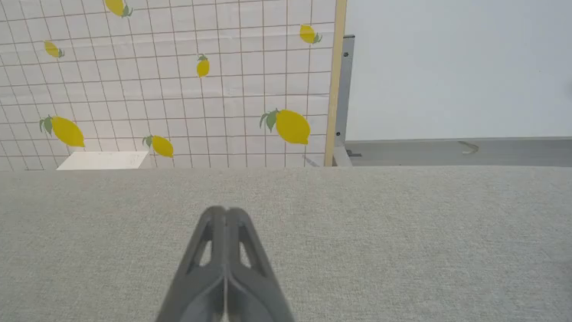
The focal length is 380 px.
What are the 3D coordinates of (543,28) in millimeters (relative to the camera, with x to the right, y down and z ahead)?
(599, -310, 1020)

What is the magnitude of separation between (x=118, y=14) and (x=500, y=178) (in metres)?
0.778

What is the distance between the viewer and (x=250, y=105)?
91.3 centimetres

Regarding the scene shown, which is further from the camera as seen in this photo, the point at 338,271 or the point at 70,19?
the point at 70,19

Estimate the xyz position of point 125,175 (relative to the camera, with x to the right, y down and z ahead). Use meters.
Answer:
(-0.188, 0.017, 0.421)

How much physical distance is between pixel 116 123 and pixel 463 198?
0.819m

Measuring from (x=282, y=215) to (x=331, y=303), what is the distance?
0.107 meters

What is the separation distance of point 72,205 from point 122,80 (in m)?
0.603

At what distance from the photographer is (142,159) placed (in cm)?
93.2

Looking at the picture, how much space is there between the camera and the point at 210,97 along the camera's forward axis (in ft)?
2.958

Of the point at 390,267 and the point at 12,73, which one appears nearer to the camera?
the point at 390,267

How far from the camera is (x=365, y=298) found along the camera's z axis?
0.260 metres

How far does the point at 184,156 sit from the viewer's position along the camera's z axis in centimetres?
97.6

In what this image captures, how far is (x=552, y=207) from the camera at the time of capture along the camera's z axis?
1.224 ft

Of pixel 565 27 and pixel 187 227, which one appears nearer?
pixel 187 227

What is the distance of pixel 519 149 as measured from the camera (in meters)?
1.187

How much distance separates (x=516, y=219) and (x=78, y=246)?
1.217ft

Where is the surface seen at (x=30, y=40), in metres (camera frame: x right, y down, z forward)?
(-0.605, -0.293, 0.817)

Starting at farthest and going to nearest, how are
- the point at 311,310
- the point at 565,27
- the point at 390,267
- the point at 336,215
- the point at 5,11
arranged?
the point at 565,27 > the point at 5,11 > the point at 336,215 > the point at 390,267 > the point at 311,310

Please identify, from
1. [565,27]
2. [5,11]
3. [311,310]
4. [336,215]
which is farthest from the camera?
[565,27]

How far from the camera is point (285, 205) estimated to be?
1.183 ft

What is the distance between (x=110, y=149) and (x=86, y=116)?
0.352ft

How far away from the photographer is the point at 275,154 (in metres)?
0.974
